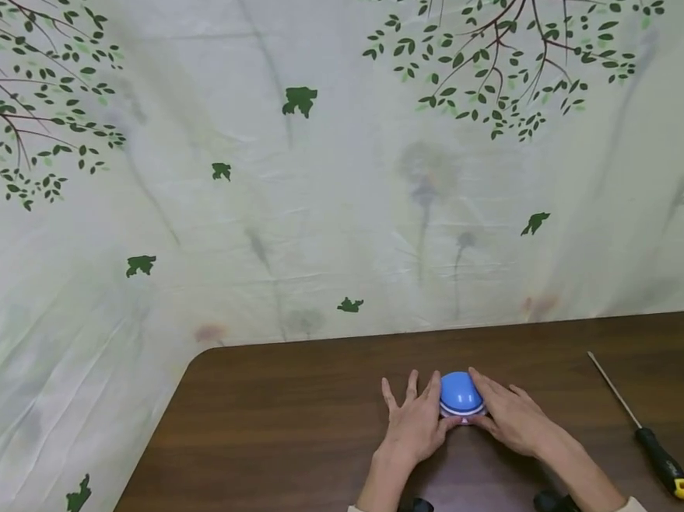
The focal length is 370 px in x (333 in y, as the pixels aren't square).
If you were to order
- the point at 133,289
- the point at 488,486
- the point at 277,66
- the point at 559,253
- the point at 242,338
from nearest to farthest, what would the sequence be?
the point at 277,66
the point at 488,486
the point at 559,253
the point at 133,289
the point at 242,338

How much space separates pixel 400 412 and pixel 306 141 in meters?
0.43

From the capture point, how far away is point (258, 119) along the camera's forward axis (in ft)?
1.53

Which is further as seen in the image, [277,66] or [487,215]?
[487,215]

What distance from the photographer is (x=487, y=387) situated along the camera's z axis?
1.729ft

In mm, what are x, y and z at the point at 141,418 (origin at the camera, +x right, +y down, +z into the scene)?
(-324, 294, 639)

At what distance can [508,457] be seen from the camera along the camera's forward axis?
1.634ft

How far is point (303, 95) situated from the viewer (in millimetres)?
445

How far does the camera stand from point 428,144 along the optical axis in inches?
18.46

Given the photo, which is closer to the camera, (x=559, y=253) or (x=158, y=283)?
(x=559, y=253)

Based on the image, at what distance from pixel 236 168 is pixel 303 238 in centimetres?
14.9

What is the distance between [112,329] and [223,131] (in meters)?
0.38

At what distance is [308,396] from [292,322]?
0.15 meters

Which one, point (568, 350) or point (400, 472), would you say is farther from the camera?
point (568, 350)

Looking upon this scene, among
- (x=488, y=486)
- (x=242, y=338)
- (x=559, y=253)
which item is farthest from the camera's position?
(x=242, y=338)

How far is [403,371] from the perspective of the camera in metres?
0.66

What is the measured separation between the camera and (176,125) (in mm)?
481

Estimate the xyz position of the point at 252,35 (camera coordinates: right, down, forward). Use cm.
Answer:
(-9.5, -26.3, 40.7)

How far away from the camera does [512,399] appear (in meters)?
0.48

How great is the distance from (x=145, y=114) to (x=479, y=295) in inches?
22.87

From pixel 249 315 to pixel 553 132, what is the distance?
59.3 centimetres

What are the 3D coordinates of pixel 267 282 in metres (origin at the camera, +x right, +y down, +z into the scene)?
(-0.125, 0.050, 0.647)

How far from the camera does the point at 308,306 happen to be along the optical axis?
2.289ft
